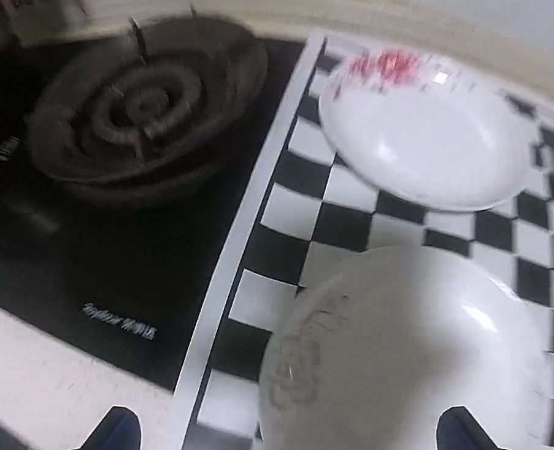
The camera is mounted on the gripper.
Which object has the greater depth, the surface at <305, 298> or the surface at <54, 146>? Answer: surface at <54, 146>
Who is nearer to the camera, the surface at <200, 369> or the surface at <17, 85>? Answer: surface at <200, 369>
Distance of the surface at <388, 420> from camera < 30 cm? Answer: yes
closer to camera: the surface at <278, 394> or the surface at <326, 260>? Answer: surface at <278, 394>
